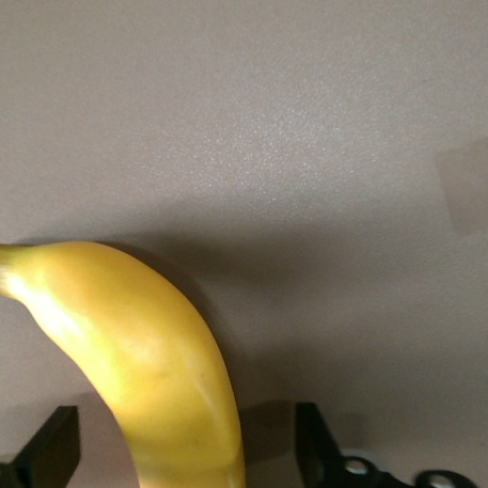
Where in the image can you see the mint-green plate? not in the image
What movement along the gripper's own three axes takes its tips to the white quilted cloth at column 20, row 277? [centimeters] not visible
What move do the gripper fingers need, in their own frame, to reach the banana at column 147, row 364? [centimeters] left: 1 centimetre; up: 3 centimetres; back: 4 centimetres
